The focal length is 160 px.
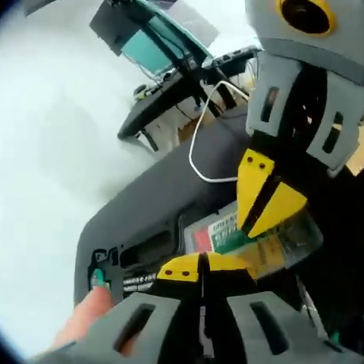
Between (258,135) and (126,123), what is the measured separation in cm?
108.6

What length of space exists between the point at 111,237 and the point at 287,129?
33.6 centimetres

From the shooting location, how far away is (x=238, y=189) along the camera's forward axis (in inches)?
4.15

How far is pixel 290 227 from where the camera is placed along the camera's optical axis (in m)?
0.096

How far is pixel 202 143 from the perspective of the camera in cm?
28.0

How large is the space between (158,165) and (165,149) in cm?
97.3

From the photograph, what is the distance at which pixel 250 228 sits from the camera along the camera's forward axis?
0.106m

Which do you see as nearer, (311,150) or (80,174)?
(311,150)

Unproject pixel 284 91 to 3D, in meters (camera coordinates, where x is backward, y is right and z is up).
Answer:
(-0.071, 0.060, 0.056)

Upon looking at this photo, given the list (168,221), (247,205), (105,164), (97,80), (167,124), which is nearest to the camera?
(247,205)

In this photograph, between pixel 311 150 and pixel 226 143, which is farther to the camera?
pixel 226 143

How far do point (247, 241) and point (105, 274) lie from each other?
0.230 m

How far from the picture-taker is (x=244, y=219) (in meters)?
0.103

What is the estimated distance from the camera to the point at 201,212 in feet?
0.527

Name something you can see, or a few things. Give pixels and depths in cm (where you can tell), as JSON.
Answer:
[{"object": "white bench", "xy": [37, 151]}, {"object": "black monitor stand", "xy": [158, 106], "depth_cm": 84.2}]

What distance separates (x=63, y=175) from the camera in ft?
1.781

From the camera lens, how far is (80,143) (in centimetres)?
68.4

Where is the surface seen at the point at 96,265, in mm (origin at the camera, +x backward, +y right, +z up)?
(-238, -162, -152)
